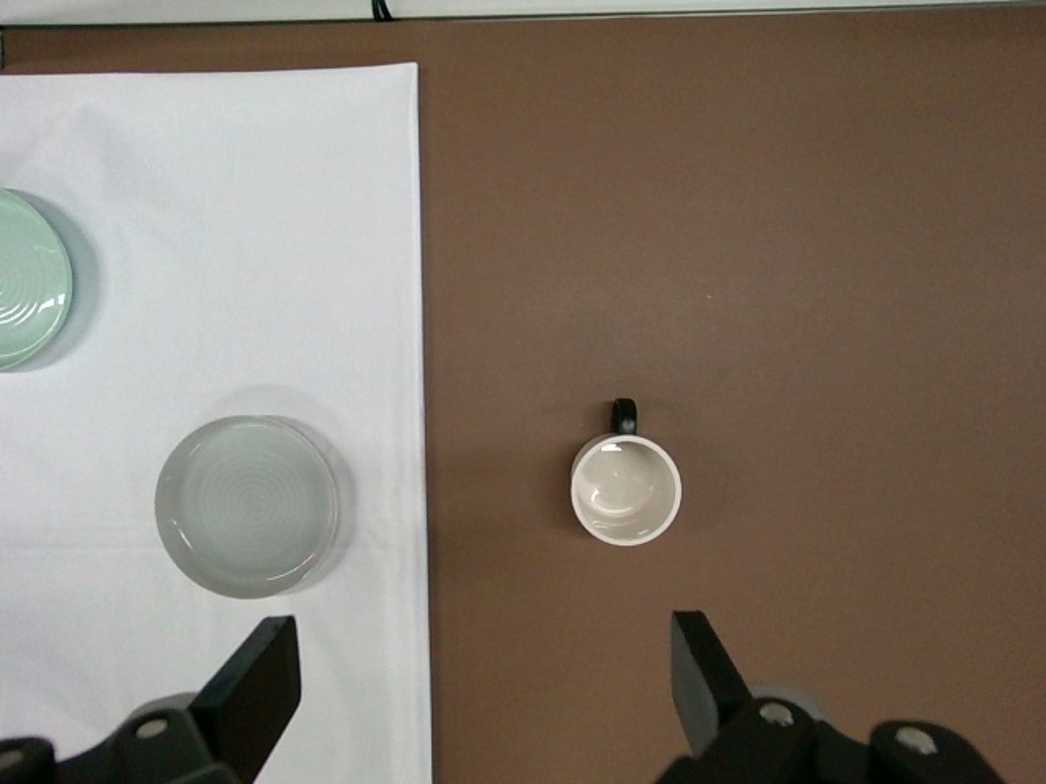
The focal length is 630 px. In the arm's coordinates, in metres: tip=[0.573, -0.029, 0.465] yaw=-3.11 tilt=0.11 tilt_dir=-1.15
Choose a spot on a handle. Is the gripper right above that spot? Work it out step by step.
Handle: pixel (623, 417)
Where the gripper would land: (532, 449)
Offset right in the image: about 0.086 m
Offset up in the image: about 0.033 m
Image right, in the arm's axes = (cos(yaw), sin(yaw)) = (cos(-3.11), sin(-3.11)) = (-1.000, -0.032)
Image up, in the arm's axes = (-sin(yaw), cos(yaw)) = (0.032, -1.000)
Move = offset right * image right + offset up * image up = 0.086 * (-1.000, -0.032) + 0.033 * (0.032, -1.000) = (-0.085, -0.036) m
Target = tip + move = (0.573, -0.029) + (-0.085, -0.036) = (0.488, -0.065) m
Distance to move = sqrt((-0.085)^2 + (-0.036)^2) = 0.092 m
Lined up (within 0.02 m)? 0.092 >= 0.02, so no
